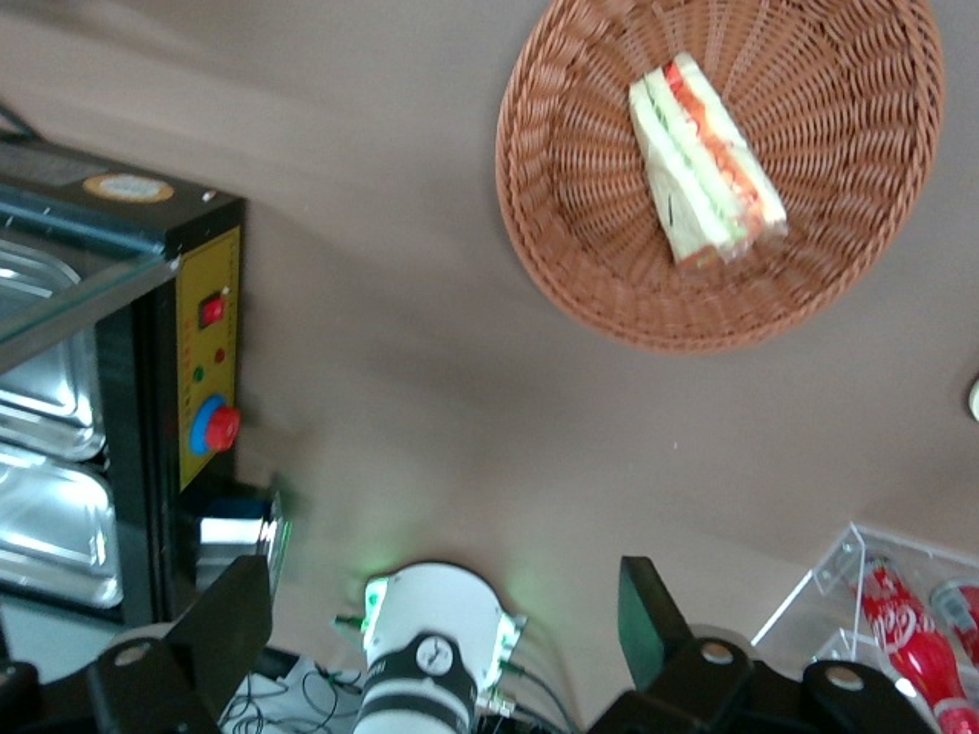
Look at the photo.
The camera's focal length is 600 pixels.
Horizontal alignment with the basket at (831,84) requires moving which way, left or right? Right
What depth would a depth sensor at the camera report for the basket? Roughly 416 millimeters
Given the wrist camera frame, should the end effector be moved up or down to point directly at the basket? Up
